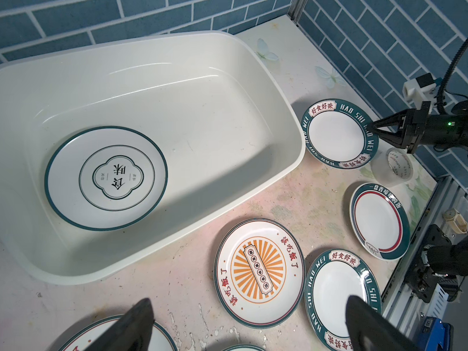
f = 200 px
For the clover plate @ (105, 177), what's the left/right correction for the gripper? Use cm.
left by 24.4 centimeters
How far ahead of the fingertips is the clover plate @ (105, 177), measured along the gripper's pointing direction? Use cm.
around 25.7 centimeters
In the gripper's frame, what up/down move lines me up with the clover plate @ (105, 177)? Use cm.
down by 4.5 centimeters
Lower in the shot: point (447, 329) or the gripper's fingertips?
point (447, 329)
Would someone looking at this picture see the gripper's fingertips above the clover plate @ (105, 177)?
no
